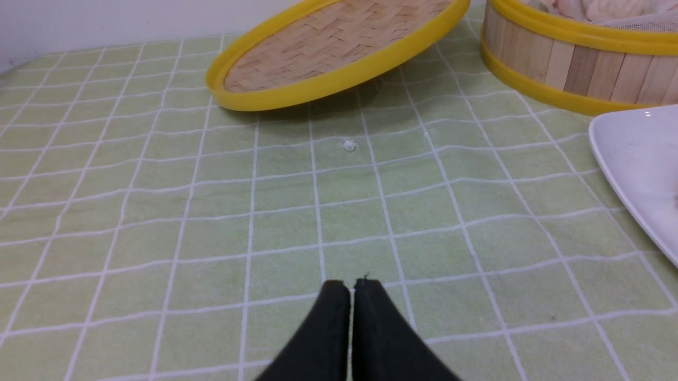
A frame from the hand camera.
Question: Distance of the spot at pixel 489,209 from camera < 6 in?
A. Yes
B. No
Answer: B.

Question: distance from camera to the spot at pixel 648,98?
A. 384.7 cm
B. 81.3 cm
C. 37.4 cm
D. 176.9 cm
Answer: C.

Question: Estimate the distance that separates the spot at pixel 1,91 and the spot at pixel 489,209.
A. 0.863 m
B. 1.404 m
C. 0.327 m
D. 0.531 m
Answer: D.

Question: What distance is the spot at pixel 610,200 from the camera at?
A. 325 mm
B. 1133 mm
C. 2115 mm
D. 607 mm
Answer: A.

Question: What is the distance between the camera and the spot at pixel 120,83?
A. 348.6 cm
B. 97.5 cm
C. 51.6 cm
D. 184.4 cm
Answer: C.

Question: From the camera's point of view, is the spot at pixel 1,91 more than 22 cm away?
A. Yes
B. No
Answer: A.

